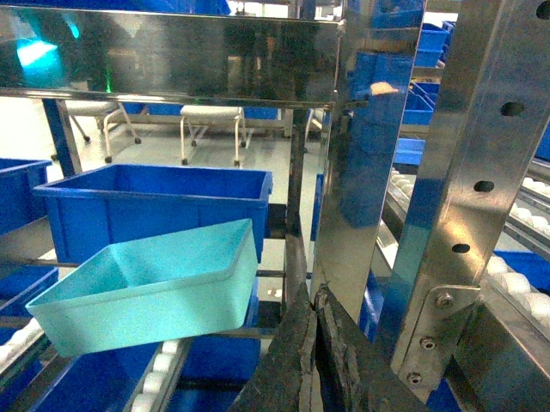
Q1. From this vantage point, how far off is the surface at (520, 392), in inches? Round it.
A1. ~8 inches

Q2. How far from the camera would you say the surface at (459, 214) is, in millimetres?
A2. ~230 millimetres

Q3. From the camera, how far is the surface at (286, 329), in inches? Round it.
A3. ~3 inches

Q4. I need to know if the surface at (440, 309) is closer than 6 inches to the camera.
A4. no

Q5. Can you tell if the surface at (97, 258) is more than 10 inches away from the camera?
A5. yes

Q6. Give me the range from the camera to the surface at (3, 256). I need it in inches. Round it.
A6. ~30 inches

